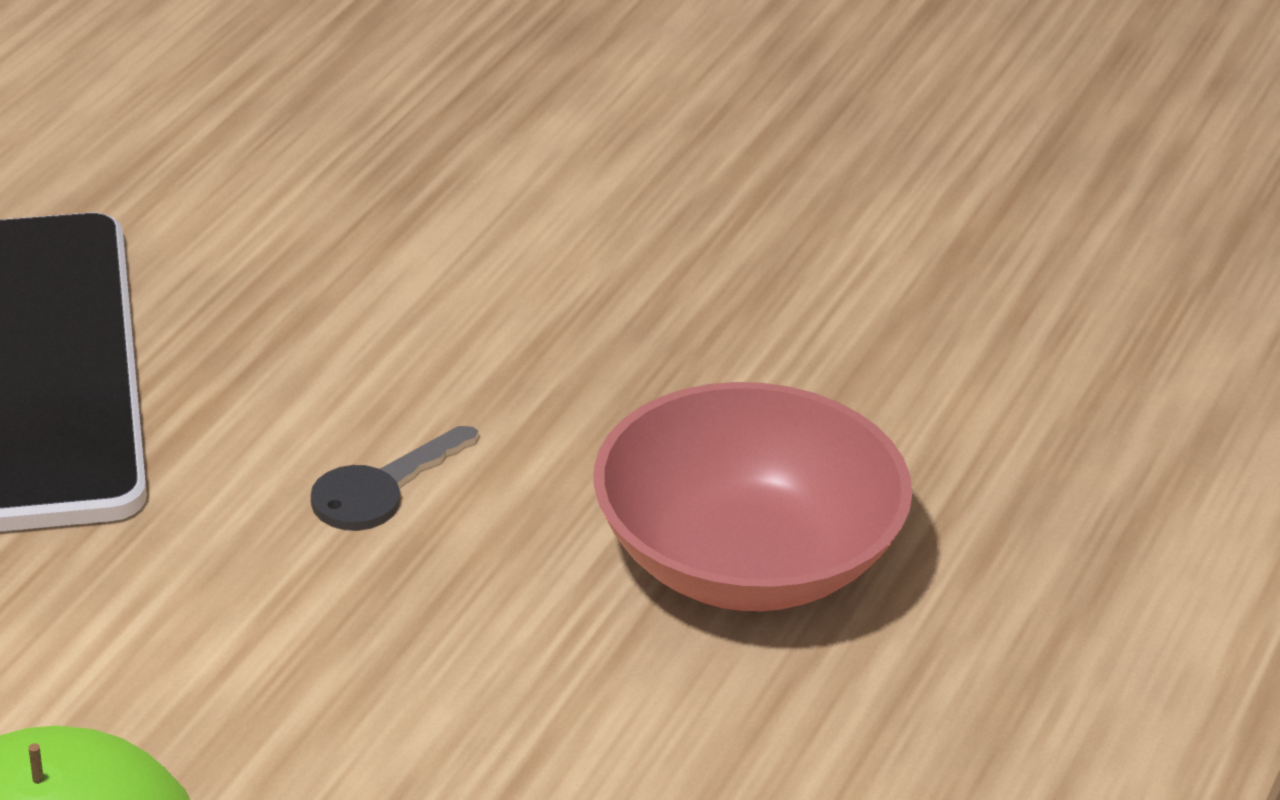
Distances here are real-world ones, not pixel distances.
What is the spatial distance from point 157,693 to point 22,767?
0.117 meters

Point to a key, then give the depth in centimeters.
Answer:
[377,487], 84.4 centimeters

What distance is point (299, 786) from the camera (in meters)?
0.755

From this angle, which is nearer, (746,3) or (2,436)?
(2,436)

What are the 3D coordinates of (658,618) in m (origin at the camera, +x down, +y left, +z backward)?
(0.060, -0.005, -0.810)

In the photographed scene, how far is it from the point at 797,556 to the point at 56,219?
27.1 cm

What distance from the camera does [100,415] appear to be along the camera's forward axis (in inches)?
33.75

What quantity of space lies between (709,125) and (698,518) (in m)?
0.210

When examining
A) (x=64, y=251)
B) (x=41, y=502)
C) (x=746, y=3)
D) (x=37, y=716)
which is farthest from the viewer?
(x=746, y=3)

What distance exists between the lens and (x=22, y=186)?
0.961m

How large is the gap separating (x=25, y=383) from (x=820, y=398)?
0.232 meters

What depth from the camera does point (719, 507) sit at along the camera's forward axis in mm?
841

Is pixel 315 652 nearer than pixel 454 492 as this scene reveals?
Yes

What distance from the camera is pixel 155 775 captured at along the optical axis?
0.676 m

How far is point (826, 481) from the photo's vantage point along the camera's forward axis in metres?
0.841

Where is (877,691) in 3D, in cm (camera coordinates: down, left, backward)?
(7.8, -6.3, -79.0)

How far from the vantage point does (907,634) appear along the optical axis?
808mm

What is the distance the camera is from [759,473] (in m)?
0.848
